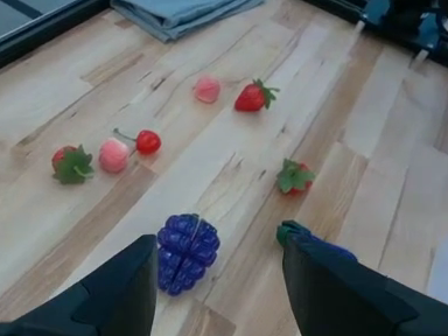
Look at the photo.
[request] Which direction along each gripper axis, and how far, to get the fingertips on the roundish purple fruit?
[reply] 0.01 m to the left; 0.09 m down; 0.16 m forward
